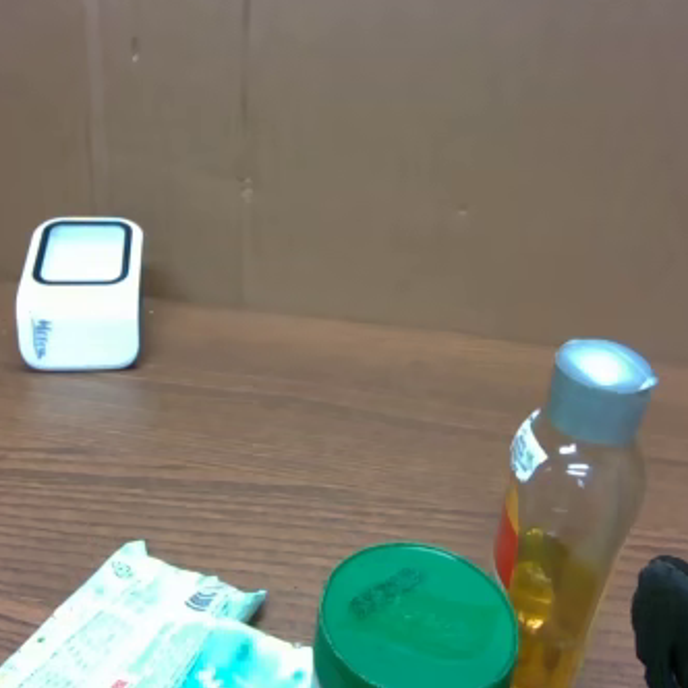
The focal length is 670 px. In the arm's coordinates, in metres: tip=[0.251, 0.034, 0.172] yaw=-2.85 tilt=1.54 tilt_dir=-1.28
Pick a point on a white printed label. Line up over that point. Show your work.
White printed label: at (529, 454)
Spot straight below the gripper: below the picture
Error right in the picture ≈ 0.077 m
Error up in the picture ≈ 0.119 m
Picture right, in the arm's axes = (cos(yaw), sin(yaw)) = (cos(-2.85), sin(-2.85)) = (-0.958, -0.287)
Picture up, in the arm's axes = (-sin(yaw), cos(yaw)) = (0.287, -0.958)
Move = error right · picture right + error up · picture up = 0.077 · (-0.958, -0.287) + 0.119 · (0.287, -0.958) = (-0.040, -0.136) m
Goal = tip + move = (0.251, 0.034) + (-0.040, -0.136) = (0.211, -0.102) m
Length of the move = √((-0.040)² + (-0.136)²) = 0.142 m
Lined up to begin with (within 0.02 m)? 0.142 ≥ 0.02, so no
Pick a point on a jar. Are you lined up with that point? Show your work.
Jar: at (417, 624)
Spot straight below the gripper: below the picture
Error right in the picture ≈ 0.038 m
Error up in the picture ≈ 0.079 m
Picture right, in the arm's axes = (cos(yaw), sin(yaw)) = (cos(-2.85), sin(-2.85)) = (-0.958, -0.287)
Picture up, in the arm's axes = (-sin(yaw), cos(yaw)) = (0.287, -0.958)
Move = error right · picture right + error up · picture up = 0.038 · (-0.958, -0.287) + 0.079 · (0.287, -0.958) = (-0.014, -0.087) m
Goal = tip + move = (0.251, 0.034) + (-0.014, -0.087) = (0.237, -0.053) m
Length of the move = √((-0.014)² + (-0.087)²) = 0.088 m
Lined up (within 0.02 m)? 0.088 ≥ 0.02, so no
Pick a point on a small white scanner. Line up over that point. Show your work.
Small white scanner: at (77, 299)
Spot straight below the gripper: below the picture
Error right in the picture ≈ -0.169 m
Error up in the picture ≈ 0.392 m
Picture right, in the arm's axes = (cos(yaw), sin(yaw)) = (cos(-2.85), sin(-2.85)) = (-0.958, -0.287)
Picture up, in the arm's axes = (-sin(yaw), cos(yaw)) = (0.287, -0.958)
Move = error right · picture right + error up · picture up = -0.169 · (-0.958, -0.287) + 0.392 · (0.287, -0.958) = (0.274, -0.327) m
Goal = tip + move = (0.251, 0.034) + (0.274, -0.327) = (0.525, -0.293) m
Length of the move = √(0.274² + (-0.327)²) = 0.427 m
Lined up to begin with (within 0.02 m)? 0.427 ≥ 0.02, so no
